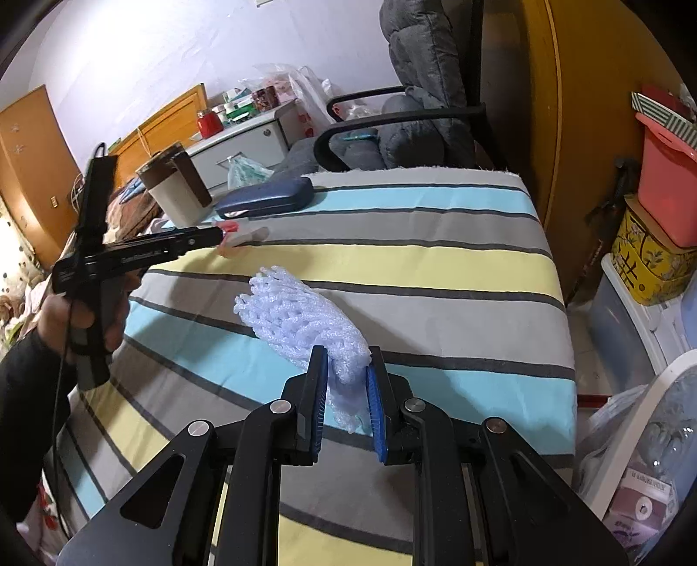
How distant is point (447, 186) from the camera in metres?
0.262

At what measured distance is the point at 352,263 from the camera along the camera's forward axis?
0.709 ft

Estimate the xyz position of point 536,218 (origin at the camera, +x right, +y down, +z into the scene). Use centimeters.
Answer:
(18.7, -6.8, 20.1)

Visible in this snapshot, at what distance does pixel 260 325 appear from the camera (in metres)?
0.158

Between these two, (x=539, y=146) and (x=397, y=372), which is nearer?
(x=397, y=372)

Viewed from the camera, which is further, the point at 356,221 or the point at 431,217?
the point at 356,221

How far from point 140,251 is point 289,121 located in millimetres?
761

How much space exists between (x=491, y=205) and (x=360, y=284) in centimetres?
15.3

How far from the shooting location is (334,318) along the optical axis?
141mm

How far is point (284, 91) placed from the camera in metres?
0.772

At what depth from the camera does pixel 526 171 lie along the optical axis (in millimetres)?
429

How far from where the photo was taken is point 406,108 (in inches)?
16.87

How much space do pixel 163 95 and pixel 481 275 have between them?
1616 mm

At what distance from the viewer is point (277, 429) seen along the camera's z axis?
6.8 cm

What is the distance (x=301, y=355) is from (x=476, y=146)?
18.69 inches

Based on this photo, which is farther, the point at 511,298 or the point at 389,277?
the point at 389,277

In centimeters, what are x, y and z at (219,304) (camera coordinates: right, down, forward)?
(-11.2, 1.4, 22.8)

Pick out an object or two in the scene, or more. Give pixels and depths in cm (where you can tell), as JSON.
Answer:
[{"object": "red cup", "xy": [230, 227], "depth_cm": 27.4}, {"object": "liner", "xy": [645, 444]}, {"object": "white foam net sleeve", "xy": [301, 318]}]
